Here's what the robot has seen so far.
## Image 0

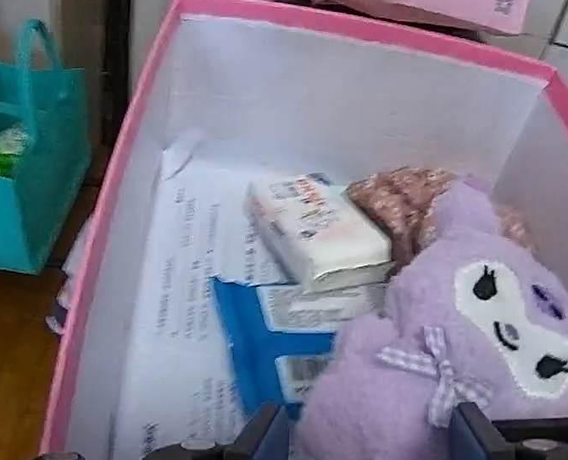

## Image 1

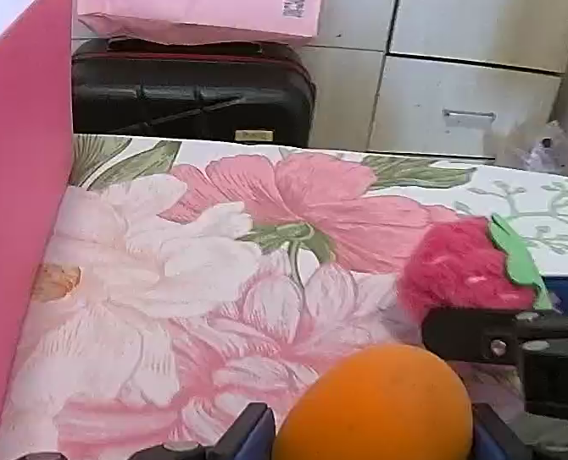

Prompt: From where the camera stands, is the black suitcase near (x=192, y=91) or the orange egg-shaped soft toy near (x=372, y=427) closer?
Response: the orange egg-shaped soft toy

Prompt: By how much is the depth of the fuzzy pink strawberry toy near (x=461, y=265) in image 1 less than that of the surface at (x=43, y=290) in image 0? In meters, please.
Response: 0.870 m

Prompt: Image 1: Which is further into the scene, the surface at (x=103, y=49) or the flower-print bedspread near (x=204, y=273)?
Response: the surface at (x=103, y=49)

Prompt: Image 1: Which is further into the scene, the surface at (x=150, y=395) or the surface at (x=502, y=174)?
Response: the surface at (x=502, y=174)

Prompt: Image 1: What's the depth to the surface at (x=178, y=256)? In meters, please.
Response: 0.272 m

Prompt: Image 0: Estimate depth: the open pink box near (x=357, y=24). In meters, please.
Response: 0.296 m

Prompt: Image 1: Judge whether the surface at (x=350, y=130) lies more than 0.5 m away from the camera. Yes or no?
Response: yes

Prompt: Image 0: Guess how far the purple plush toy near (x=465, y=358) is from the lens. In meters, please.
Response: 0.162 m

